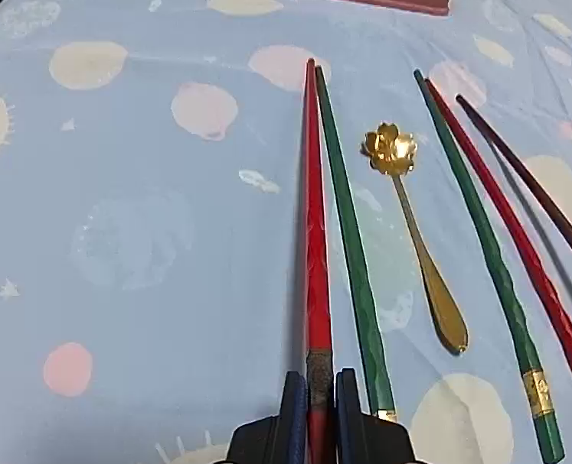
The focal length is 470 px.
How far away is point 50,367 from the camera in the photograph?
147 mm

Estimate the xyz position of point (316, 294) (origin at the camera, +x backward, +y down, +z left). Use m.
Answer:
(-0.162, 0.022, -0.011)

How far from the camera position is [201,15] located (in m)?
0.293

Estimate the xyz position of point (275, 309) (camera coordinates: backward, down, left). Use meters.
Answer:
(-0.173, 0.029, 0.004)

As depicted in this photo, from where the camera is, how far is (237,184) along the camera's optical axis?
20.7cm

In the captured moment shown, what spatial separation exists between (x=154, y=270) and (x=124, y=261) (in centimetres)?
1.3

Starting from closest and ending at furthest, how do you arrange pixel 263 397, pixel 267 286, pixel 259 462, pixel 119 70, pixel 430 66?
pixel 259 462 < pixel 263 397 < pixel 267 286 < pixel 119 70 < pixel 430 66

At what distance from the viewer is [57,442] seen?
13.2cm

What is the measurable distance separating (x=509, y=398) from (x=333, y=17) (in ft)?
0.896

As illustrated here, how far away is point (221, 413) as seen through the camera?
0.147m

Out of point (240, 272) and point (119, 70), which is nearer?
point (240, 272)

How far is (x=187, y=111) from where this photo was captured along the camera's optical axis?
0.232 metres

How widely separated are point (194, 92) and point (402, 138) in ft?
0.365

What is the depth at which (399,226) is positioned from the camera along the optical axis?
0.205 m

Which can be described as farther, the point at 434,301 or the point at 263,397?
the point at 434,301

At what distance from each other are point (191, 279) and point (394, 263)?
0.083 meters

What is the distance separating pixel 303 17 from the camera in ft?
1.008

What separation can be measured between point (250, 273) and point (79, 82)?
155mm

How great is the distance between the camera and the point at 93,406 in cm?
14.2

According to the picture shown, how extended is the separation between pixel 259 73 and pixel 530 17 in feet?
1.053

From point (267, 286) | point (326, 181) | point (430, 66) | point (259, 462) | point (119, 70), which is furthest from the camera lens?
point (430, 66)

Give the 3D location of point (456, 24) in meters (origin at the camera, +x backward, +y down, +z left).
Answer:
(-0.344, -0.173, -0.137)

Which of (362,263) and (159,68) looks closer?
(362,263)
